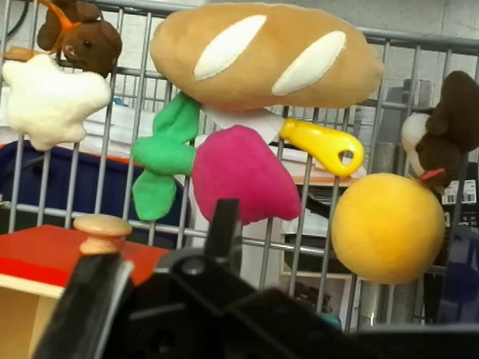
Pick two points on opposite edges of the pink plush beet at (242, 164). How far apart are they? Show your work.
Real size ≈ 6.1 cm
Endpoints: (237, 125), (250, 222)
Size in the image = sqrt((250 - 237)^2 + (222 - 125)^2) = 98 px
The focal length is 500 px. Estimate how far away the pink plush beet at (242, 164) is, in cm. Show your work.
Distance = focal length * real size / size in the image = 500 * 6.1 / 98 = 31.1 cm
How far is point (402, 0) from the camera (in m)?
1.043
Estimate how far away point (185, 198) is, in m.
0.346
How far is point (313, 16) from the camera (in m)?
0.289
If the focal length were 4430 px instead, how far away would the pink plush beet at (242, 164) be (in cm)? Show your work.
Distance = focal length * real size / size in the image = 4430 * 6.1 / 98 = 275.7 cm
